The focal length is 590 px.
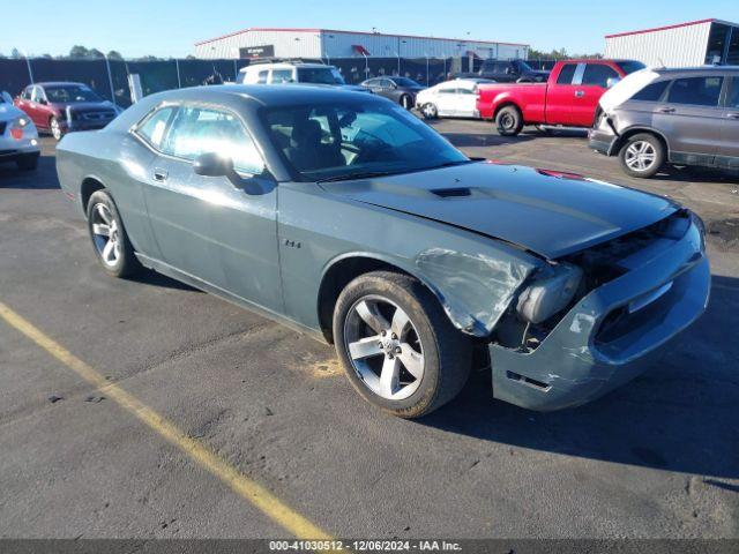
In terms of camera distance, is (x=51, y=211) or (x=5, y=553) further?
(x=51, y=211)

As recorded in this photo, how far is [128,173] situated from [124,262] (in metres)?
0.88

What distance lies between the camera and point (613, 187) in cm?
356

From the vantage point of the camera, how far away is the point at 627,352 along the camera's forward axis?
2627mm

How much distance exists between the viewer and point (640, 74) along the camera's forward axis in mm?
9586

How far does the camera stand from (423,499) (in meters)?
2.59

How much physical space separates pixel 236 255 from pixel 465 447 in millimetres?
1832

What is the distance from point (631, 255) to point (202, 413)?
7.83ft

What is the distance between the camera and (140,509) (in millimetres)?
2545

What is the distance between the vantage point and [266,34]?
2261 inches

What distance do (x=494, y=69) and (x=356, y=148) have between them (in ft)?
92.2

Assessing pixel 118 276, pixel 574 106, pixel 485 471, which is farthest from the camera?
pixel 574 106

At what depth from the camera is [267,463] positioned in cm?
285

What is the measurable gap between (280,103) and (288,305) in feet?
4.54

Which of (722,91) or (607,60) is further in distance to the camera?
(607,60)

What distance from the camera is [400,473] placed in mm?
2750

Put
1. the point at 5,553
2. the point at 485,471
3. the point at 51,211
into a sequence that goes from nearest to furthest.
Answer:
1. the point at 5,553
2. the point at 485,471
3. the point at 51,211

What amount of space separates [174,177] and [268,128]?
865 millimetres

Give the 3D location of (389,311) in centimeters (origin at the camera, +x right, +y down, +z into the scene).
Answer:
(11, 18, 315)

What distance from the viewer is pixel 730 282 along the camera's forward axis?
16.6ft

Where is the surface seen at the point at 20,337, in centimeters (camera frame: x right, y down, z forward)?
(-252, 44, 424)

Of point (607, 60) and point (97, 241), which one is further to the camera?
point (607, 60)

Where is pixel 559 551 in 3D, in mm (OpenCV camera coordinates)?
(743, 1072, 2299)
